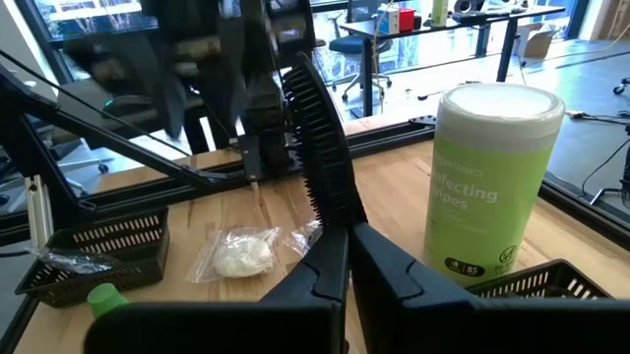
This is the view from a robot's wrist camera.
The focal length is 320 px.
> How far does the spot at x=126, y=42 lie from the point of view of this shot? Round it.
0.22 metres
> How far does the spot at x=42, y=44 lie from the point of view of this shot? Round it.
2.74 metres
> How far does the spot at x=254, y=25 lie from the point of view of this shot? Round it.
0.23 metres
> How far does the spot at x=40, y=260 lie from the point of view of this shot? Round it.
0.38 metres
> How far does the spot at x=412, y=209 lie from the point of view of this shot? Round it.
0.50 metres
